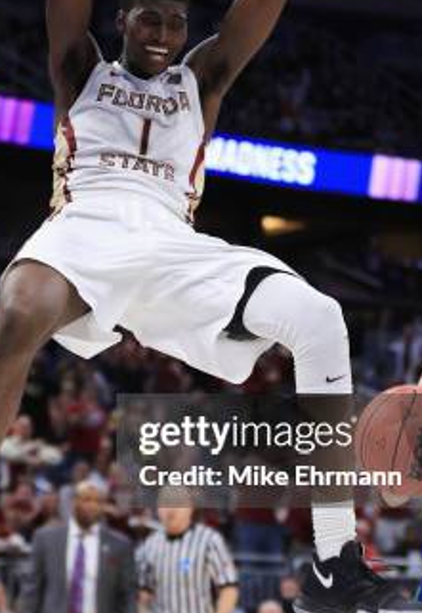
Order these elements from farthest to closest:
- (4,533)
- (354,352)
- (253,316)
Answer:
(354,352), (4,533), (253,316)

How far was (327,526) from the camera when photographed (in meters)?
5.19

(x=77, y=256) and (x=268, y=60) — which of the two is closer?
(x=77, y=256)

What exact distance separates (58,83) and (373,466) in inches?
68.6

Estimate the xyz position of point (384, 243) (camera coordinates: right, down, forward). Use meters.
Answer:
(3.26, -1.18, 32.11)

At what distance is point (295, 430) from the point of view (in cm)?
539

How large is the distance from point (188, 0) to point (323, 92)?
77.2ft

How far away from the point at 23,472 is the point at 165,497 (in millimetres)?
8219

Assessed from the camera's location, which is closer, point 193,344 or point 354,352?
point 193,344

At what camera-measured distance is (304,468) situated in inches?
211

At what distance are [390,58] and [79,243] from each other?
2717cm

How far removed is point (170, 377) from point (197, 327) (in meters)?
16.1

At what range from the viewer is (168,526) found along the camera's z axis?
1219cm

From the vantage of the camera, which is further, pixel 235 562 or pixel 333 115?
pixel 333 115

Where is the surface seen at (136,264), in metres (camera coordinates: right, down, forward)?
(-0.23, -0.13, 5.24)

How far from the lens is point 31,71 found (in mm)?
26269

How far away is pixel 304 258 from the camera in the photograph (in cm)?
3105

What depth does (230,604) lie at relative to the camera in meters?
12.0

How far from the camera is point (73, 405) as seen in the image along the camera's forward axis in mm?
19402

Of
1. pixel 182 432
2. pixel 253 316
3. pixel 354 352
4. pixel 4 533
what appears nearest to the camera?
pixel 253 316

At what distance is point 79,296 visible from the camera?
5.27 meters

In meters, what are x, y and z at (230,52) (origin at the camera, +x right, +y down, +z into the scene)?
(0.07, -0.87, 5.82)

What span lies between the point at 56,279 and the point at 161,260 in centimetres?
33
